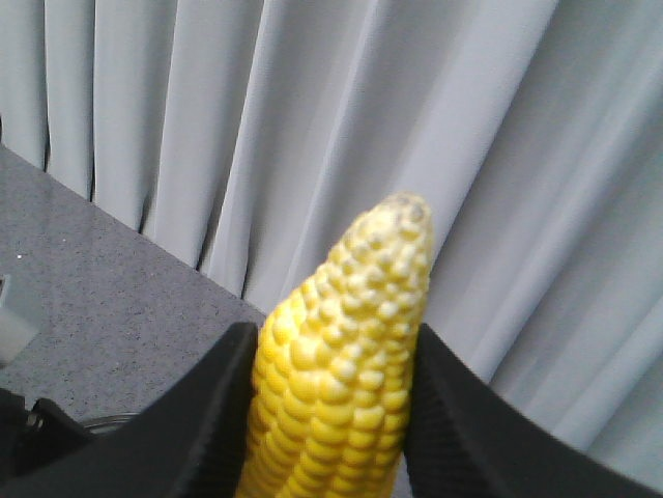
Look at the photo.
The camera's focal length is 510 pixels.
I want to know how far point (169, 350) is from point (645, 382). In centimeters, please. Approximately 56.5 centimeters.
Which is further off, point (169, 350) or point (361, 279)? Point (169, 350) sits farther back.
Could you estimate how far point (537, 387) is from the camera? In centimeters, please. Approximately 64.7 centimeters.
